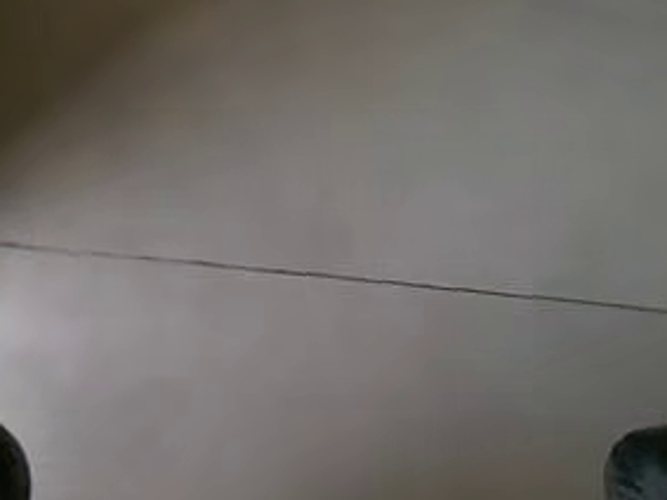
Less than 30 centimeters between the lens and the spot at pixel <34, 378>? Nope
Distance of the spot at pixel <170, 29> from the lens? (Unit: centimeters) 76.7
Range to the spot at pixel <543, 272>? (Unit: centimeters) 74.3
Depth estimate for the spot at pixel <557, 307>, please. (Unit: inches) 28.9
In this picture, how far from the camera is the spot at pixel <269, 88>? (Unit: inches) 30.1
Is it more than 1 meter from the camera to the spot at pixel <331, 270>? Nope
